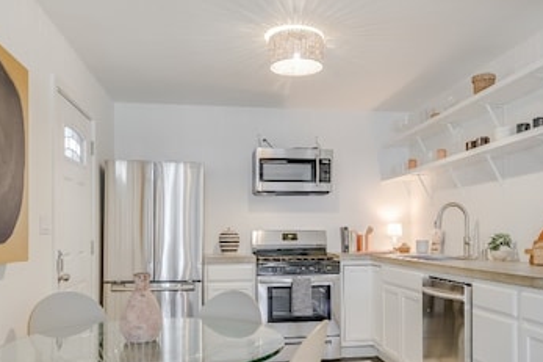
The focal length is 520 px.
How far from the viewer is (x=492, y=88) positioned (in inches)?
125

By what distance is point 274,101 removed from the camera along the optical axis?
515 cm

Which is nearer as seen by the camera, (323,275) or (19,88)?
(19,88)

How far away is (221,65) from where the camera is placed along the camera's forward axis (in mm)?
4112

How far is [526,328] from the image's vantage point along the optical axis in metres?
2.22

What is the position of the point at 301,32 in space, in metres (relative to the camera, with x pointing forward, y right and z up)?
(3.21, 0.19, 0.88)

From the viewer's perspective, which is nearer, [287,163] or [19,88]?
[19,88]

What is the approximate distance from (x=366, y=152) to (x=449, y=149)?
120 cm

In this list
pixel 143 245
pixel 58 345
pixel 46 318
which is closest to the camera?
pixel 58 345

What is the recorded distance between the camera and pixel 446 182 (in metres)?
4.49

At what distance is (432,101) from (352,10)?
2.20m

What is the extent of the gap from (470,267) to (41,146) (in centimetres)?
249

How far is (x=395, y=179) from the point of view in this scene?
17.1 ft

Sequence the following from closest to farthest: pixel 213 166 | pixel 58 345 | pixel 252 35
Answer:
pixel 58 345, pixel 252 35, pixel 213 166

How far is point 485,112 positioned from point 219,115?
2690 mm

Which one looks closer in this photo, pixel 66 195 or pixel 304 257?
pixel 66 195

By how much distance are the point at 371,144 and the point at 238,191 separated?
1496mm

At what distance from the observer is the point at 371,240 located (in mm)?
5394

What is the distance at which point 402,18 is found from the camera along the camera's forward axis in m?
3.12

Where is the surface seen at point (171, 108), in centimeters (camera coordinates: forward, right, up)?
(543, -96, 69)

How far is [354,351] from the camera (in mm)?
4599

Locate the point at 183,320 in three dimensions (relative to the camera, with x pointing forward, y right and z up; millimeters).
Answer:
(2607, -427, -696)

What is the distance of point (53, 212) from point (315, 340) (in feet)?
7.30
